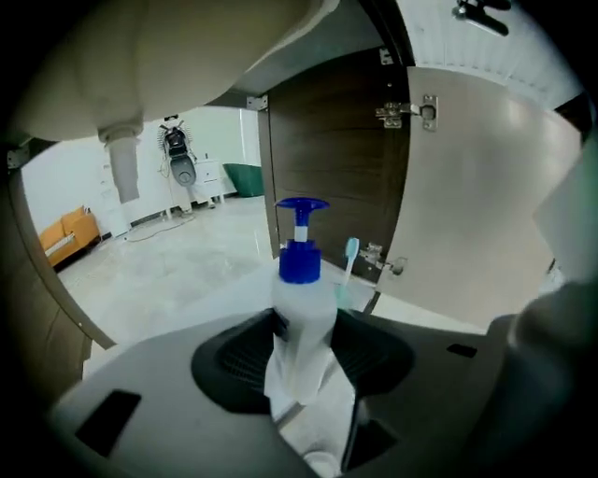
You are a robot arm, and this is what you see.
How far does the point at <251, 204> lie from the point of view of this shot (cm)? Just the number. 210.2
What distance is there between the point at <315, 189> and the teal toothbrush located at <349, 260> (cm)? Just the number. 22.7
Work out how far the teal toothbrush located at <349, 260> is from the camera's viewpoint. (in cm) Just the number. 21.0
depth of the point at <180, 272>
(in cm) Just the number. 71.8
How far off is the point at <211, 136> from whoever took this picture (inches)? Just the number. 85.9
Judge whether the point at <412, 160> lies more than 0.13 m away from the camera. yes
